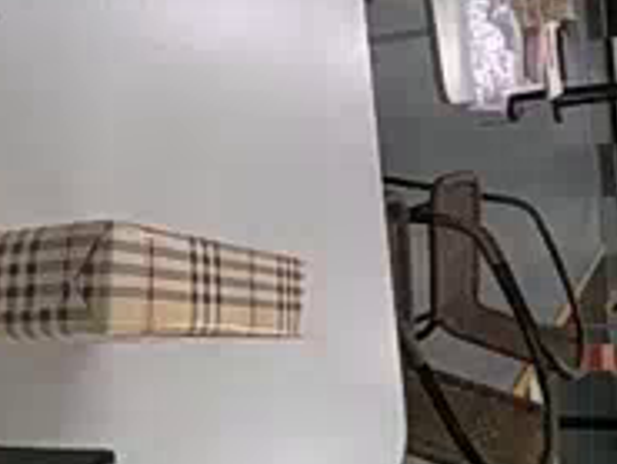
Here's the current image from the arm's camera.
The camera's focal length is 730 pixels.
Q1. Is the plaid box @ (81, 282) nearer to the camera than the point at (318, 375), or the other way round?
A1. plaid box @ (81, 282)

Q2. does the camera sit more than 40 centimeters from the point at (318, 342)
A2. yep

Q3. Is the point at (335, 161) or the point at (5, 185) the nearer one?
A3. point at (5, 185)

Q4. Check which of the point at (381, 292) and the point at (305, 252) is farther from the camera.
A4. point at (381, 292)

